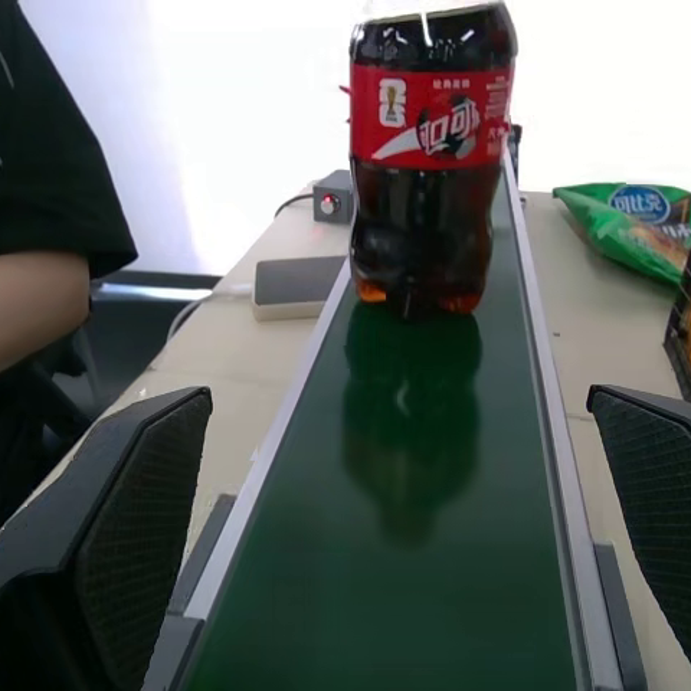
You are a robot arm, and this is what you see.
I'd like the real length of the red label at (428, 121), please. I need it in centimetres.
5.9
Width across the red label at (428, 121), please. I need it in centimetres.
3.3
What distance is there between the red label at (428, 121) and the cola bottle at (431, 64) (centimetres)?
1.9
